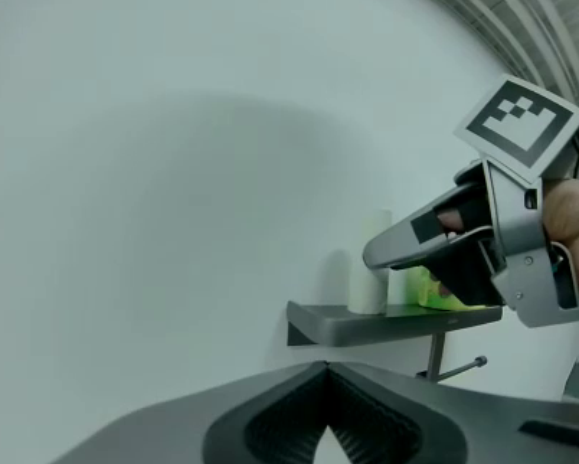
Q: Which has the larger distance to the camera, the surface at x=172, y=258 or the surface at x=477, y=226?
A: surface at x=172, y=258
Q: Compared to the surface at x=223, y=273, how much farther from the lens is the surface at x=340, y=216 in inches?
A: 1.7
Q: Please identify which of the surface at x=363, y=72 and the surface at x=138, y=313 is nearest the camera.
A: surface at x=138, y=313
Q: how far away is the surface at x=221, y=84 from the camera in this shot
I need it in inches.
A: 9.6
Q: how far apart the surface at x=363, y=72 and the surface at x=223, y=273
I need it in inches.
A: 14.5
